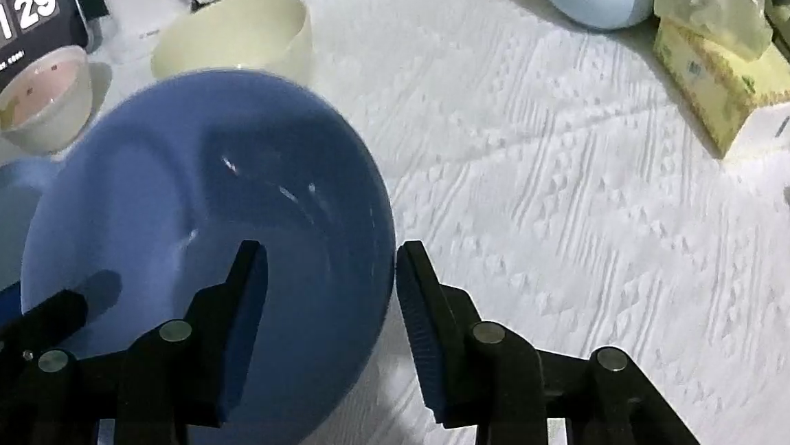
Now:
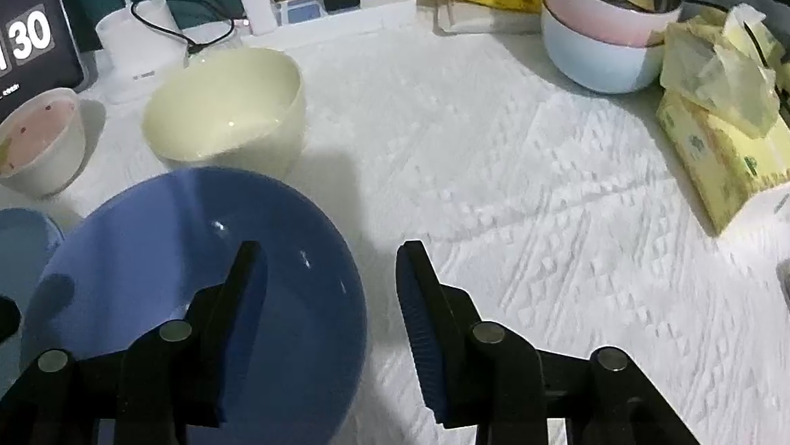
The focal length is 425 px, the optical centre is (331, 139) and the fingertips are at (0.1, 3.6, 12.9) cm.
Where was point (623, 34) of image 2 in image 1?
out of view
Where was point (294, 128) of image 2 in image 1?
[300, 63]
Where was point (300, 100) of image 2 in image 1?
[305, 38]
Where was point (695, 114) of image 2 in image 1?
[691, 40]
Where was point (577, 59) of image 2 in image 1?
out of view
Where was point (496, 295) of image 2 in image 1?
[509, 209]
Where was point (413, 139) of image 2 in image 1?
[418, 73]
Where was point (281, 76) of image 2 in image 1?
[285, 15]
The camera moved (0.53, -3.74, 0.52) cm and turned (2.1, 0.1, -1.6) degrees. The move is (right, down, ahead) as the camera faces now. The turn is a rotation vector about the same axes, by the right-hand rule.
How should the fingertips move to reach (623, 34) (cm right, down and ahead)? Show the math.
In image 1: out of view, so can't triangulate
Depth ≈ 23.4 cm
Right of the camera ≈ 20.0 cm
Down from the camera ≈ -7.2 cm
From the fingertips = (right, down, depth) - fingertips = (20.0, -7.2, 23.4) - (0.1, 3.6, 12.9) = (19.9, -10.8, 10.5) cm
Between the fingers? no
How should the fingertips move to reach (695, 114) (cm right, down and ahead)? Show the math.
In image 1: (691, 40)
Lens distortion: too large to triangulate
Depth ≈ 21.0 cm
Right of the camera ≈ 25.0 cm
Down from the camera ≈ -1.7 cm
From the fingertips = (right, down, depth) - fingertips = (25.0, -1.7, 21.0) - (0.1, 3.6, 12.9) = (24.9, -5.3, 8.1) cm
Between the fingers? no
